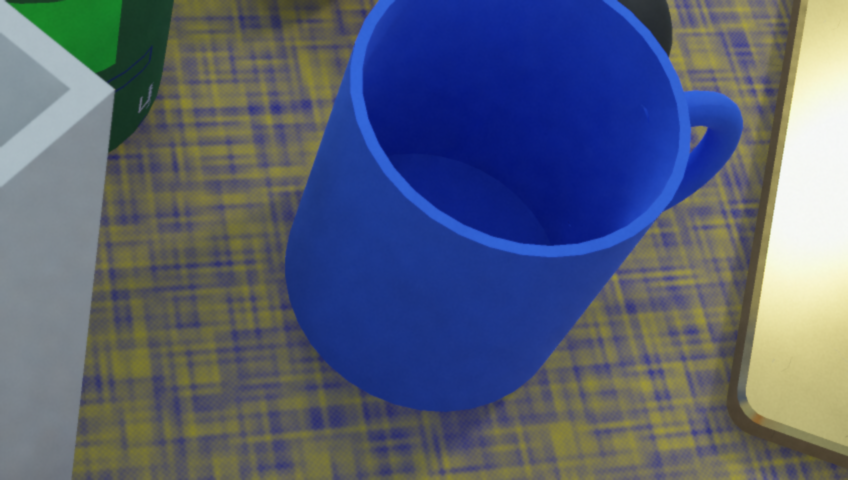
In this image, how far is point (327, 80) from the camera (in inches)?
19.38

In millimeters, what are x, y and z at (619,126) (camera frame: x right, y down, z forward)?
(55, -32, 423)

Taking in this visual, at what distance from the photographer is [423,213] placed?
35.8 cm

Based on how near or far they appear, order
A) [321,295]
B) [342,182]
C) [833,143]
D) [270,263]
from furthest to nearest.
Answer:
1. [833,143]
2. [270,263]
3. [321,295]
4. [342,182]

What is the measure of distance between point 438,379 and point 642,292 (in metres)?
0.091

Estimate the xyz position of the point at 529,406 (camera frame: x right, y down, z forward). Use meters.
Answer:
(0.032, 0.050, 0.455)

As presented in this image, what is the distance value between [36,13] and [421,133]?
139 mm

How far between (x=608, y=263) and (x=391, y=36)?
0.284 ft

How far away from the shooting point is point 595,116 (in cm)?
43.2

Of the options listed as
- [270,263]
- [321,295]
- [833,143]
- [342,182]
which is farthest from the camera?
[833,143]

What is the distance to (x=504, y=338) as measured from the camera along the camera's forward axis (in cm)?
40.2

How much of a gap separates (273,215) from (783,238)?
0.166 metres

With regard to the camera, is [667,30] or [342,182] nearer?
[342,182]

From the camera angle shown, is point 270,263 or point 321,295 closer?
point 321,295

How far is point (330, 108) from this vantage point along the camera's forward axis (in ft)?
1.599

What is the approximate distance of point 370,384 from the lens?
1.439ft

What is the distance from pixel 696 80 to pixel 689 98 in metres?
0.124

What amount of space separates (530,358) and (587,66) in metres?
0.084

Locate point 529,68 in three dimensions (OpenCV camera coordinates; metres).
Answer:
(0.031, -0.050, 0.436)

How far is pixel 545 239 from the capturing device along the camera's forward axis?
0.479m

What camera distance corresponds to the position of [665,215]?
0.499m

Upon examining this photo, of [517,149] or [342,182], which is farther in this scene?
[517,149]

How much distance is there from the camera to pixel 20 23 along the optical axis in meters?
0.216
